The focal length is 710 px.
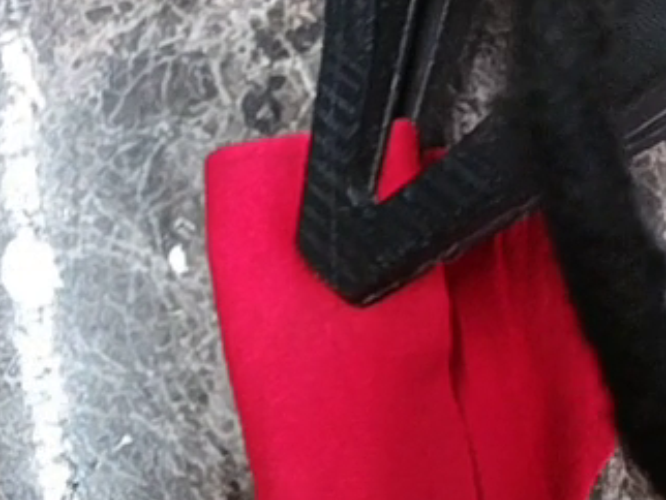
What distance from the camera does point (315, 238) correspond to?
10.8cm

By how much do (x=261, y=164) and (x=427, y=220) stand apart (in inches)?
1.27

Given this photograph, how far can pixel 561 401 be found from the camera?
0.409ft

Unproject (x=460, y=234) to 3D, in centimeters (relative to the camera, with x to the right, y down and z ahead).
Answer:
(1.8, -0.2, 9.7)

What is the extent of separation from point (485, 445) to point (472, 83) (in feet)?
0.24

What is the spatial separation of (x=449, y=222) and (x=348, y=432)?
0.04 meters

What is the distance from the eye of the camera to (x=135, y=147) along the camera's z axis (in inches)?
5.14

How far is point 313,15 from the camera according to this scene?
0.14m

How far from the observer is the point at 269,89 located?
0.14 metres

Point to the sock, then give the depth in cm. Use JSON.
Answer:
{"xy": [379, 408], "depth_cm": 10.7}

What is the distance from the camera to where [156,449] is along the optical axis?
121mm

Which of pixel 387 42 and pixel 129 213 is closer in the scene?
pixel 387 42

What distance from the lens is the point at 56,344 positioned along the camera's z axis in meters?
0.12

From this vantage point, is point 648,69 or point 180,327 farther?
point 180,327

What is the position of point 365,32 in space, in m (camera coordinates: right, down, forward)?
(0.005, -0.031, 0.097)

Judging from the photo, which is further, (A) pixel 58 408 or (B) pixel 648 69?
(A) pixel 58 408

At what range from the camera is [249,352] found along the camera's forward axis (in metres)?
0.11

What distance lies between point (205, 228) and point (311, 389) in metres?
0.04
